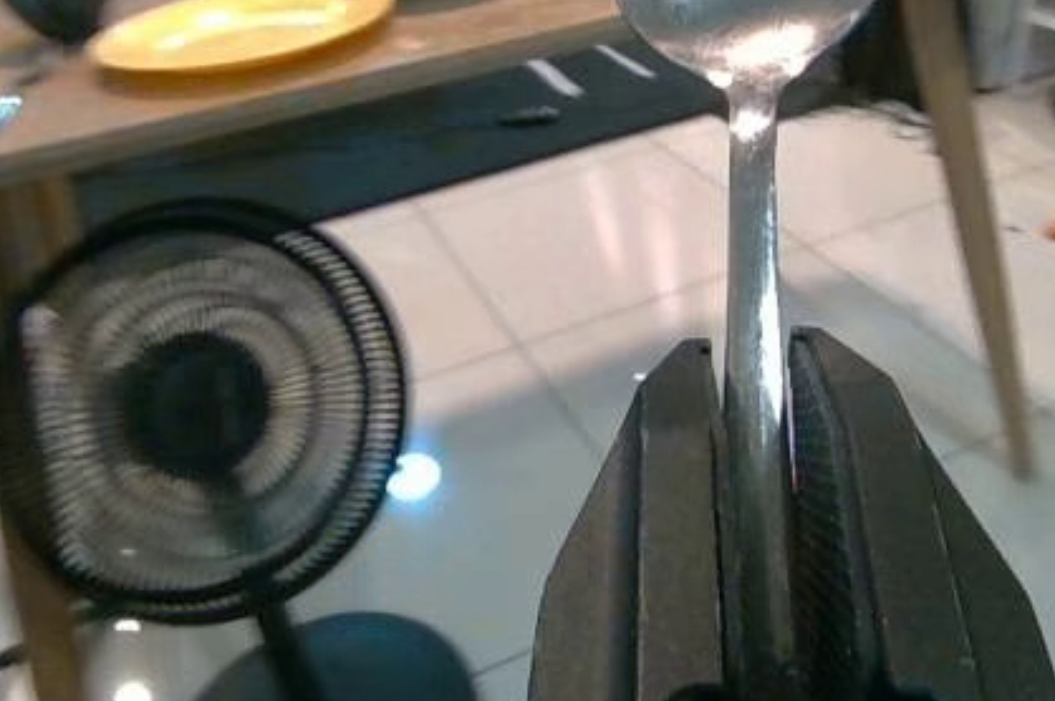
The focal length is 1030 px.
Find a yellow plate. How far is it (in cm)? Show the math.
Location: (251, 26)
Edges: (92, 51), (391, 5)
Apparent size = sqrt((391 - 92)^2 + (51 - 5)^2) = 303 px
Actual size: about 19.9 cm
Depth = focal length * actual size / apparent size = 1030 * 19.9 / 303 = 67.6 cm
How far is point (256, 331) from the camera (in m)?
0.724
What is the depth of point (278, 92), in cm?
59.9
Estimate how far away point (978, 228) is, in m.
0.992
